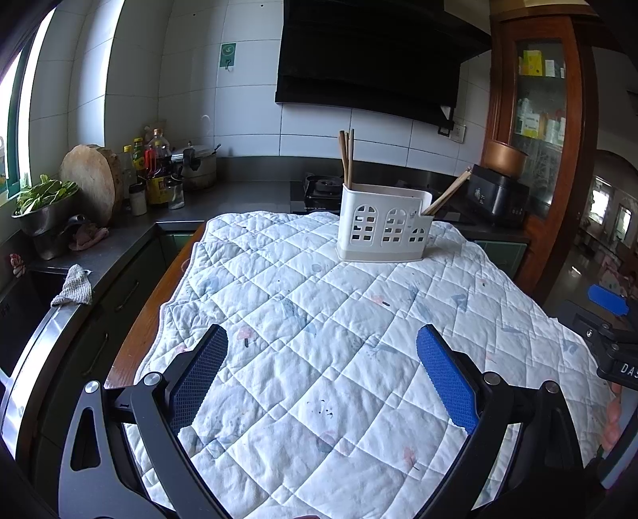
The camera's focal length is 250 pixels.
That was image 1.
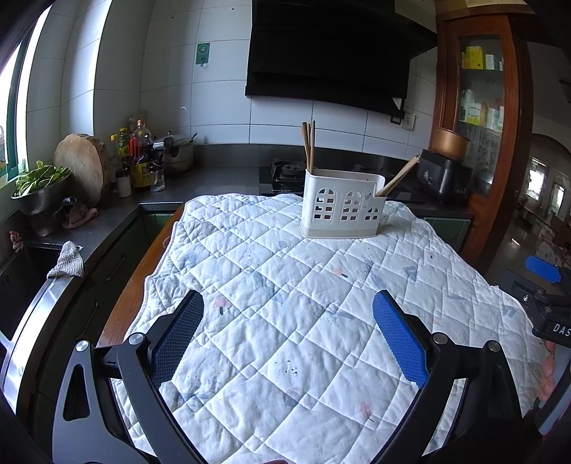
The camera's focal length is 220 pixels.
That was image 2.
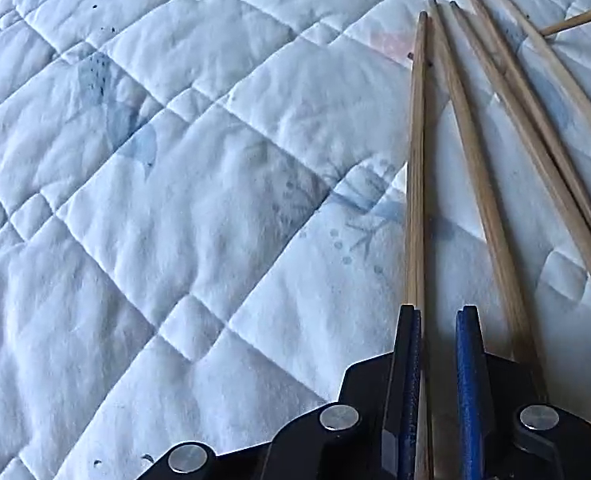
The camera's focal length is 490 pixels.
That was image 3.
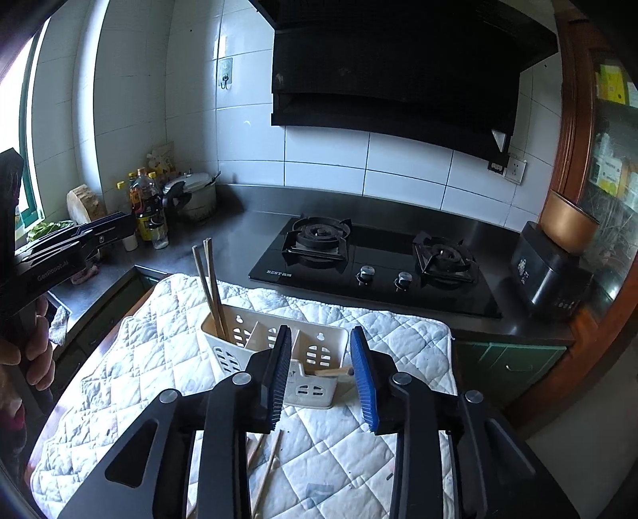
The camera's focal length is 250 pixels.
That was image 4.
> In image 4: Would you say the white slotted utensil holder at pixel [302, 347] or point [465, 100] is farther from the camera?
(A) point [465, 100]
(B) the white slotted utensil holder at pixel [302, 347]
(A) point [465, 100]
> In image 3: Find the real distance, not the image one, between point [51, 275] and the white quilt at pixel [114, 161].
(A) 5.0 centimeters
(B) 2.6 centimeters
(A) 5.0 centimeters
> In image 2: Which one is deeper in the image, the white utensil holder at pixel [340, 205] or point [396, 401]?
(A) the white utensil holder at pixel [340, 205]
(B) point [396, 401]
(A) the white utensil holder at pixel [340, 205]
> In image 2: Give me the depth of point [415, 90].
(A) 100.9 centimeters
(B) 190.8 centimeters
(A) 100.9 centimeters
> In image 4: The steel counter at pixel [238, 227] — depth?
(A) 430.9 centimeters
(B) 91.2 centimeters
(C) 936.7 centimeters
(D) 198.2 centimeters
(B) 91.2 centimeters
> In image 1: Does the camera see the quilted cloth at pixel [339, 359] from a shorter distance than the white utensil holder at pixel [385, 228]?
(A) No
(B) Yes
(B) Yes
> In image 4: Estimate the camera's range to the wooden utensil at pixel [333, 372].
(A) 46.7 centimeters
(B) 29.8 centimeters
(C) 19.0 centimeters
(B) 29.8 centimeters
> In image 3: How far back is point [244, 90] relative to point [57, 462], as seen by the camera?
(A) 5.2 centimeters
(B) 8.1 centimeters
(B) 8.1 centimeters
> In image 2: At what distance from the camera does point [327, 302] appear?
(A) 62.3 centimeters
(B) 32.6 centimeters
(B) 32.6 centimeters
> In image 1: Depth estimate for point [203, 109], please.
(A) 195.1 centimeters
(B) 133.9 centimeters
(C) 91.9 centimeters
(C) 91.9 centimeters
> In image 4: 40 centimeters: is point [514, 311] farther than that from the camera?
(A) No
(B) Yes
(B) Yes
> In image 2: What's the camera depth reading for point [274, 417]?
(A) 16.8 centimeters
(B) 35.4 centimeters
(A) 16.8 centimeters
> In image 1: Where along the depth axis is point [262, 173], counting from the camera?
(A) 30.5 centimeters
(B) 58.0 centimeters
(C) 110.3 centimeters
(C) 110.3 centimeters
